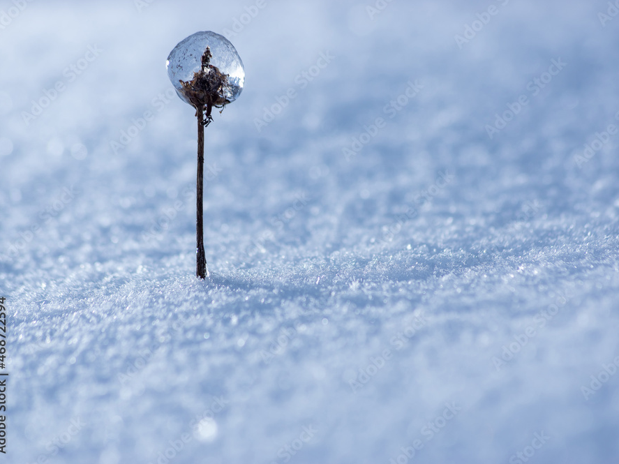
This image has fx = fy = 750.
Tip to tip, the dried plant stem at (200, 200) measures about 0.03m.
